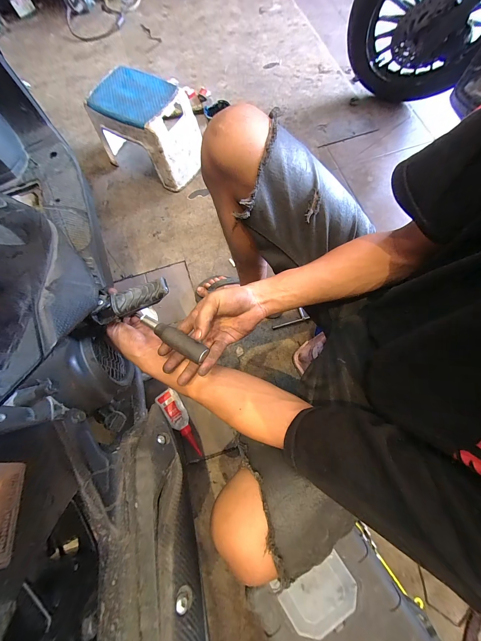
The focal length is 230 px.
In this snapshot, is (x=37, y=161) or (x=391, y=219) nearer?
(x=37, y=161)

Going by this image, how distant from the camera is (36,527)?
0.743 ft

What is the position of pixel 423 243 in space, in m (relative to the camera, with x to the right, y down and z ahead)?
(0.229, -0.096, 0.284)

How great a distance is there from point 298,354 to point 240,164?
491 mm

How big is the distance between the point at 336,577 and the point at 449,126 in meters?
1.393

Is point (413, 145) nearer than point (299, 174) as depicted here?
No

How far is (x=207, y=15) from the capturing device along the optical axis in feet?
4.512

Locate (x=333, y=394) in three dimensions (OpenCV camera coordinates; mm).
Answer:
(140, 112, 343)

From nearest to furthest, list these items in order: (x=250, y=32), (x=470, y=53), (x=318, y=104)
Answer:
(x=470, y=53), (x=318, y=104), (x=250, y=32)

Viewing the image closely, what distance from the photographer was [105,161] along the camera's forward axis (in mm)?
986

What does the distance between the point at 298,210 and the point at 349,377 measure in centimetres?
25.5

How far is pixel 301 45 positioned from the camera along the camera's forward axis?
1.120 meters

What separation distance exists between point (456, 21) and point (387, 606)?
135.7 centimetres

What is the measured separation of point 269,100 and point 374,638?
162.6 cm

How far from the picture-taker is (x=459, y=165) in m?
0.209

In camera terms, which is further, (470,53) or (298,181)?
(470,53)

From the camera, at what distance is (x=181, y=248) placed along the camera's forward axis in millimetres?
802

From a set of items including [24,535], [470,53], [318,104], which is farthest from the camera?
[318,104]

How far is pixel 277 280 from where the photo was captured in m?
0.341

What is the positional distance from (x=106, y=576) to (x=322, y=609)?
1.170 ft

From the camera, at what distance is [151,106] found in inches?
28.88

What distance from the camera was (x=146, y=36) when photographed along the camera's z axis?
55.36 inches

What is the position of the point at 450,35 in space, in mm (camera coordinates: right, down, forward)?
(599, -814, 650)
